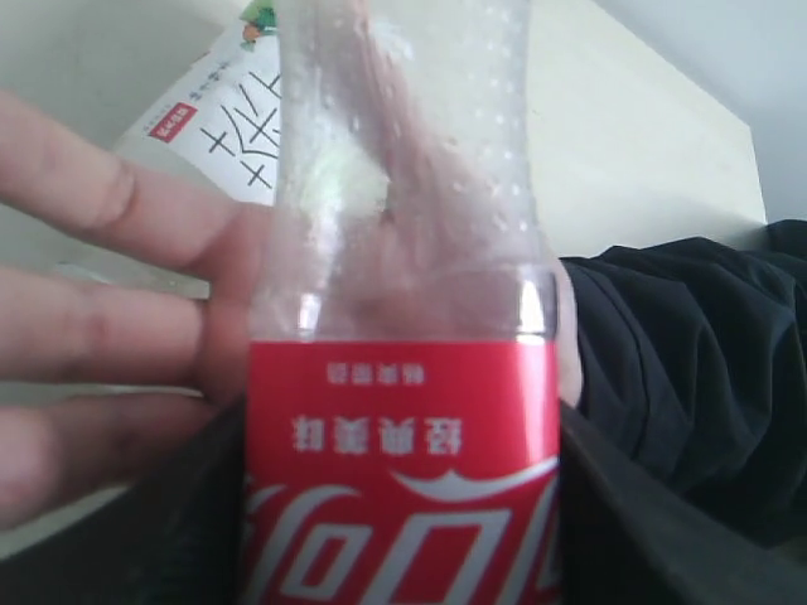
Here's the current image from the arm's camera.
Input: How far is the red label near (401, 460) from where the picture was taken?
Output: From where the picture was taken, the red label near (401, 460) is about 8 centimetres away.
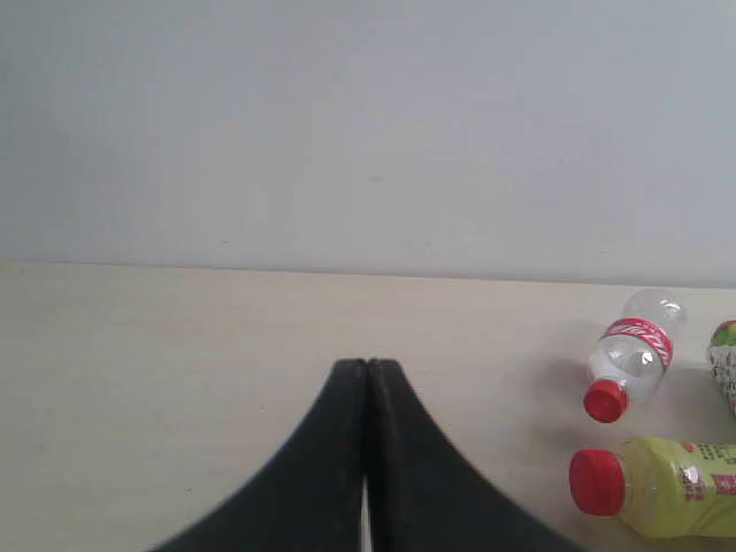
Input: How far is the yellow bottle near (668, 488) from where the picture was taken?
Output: From where the picture was taken, the yellow bottle near (668, 488) is about 35 centimetres away.
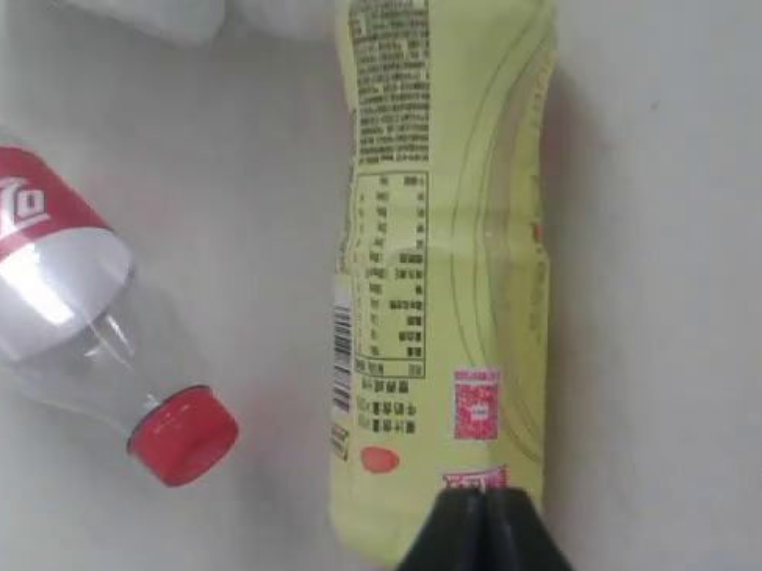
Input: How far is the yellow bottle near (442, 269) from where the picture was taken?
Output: From where the picture was taken, the yellow bottle near (442, 269) is about 20 centimetres away.
